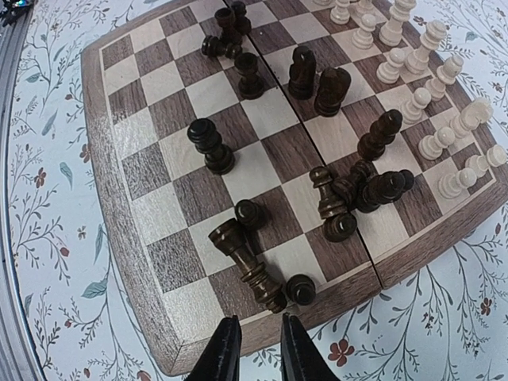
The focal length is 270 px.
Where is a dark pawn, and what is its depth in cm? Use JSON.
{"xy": [202, 132], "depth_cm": 11.6}
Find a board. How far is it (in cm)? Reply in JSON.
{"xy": [151, 82], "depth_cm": 18.1}
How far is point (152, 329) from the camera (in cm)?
14.1
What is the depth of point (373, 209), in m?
0.14
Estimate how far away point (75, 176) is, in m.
0.20
